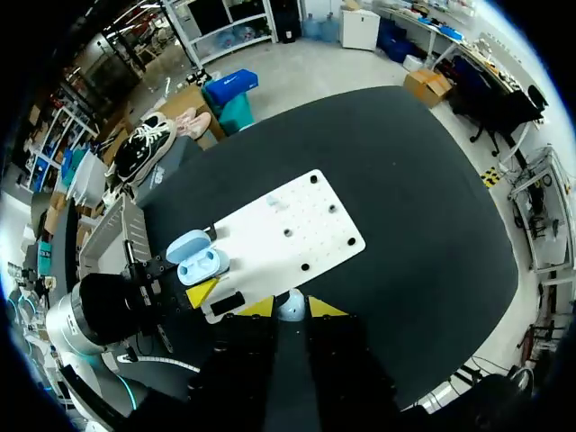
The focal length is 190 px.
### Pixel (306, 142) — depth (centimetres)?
around 34.9 cm

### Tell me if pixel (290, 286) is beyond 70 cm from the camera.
no

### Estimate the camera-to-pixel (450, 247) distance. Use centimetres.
around 26.3 cm

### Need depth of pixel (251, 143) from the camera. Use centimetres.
around 36.8 cm

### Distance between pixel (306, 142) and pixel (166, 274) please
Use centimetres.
around 32.7 cm

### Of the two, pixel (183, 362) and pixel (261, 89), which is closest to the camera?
pixel (183, 362)

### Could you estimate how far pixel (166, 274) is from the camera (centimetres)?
around 16.2 cm

